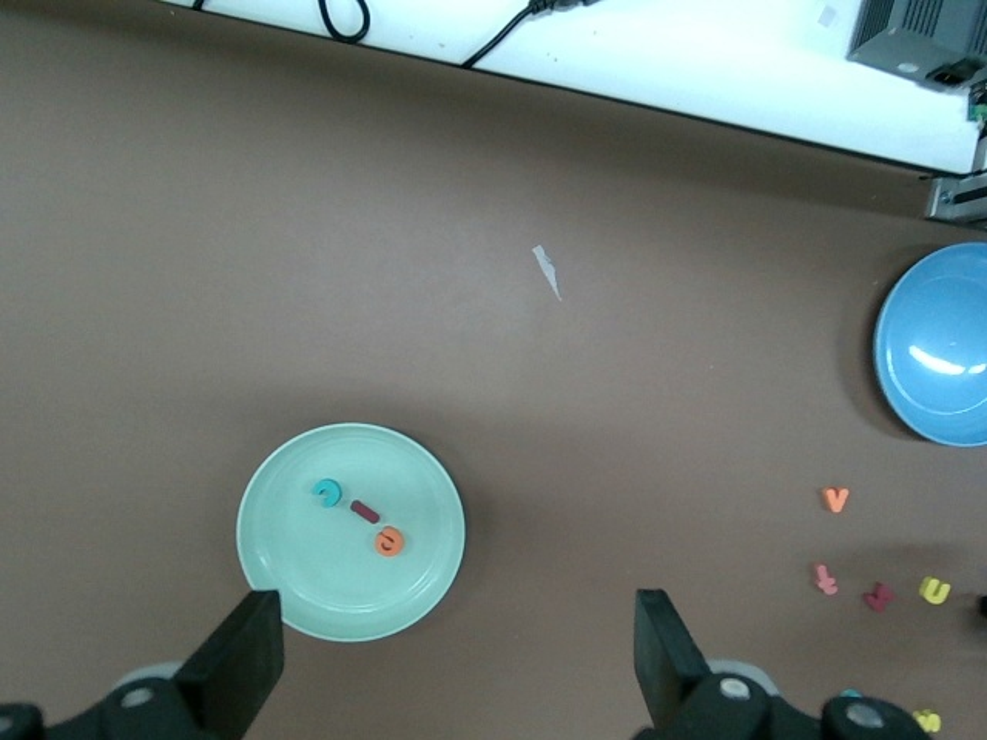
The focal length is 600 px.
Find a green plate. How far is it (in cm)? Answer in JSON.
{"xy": [306, 548], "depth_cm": 54.1}
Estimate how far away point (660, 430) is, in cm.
57.1
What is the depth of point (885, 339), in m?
0.57
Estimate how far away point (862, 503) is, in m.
0.59
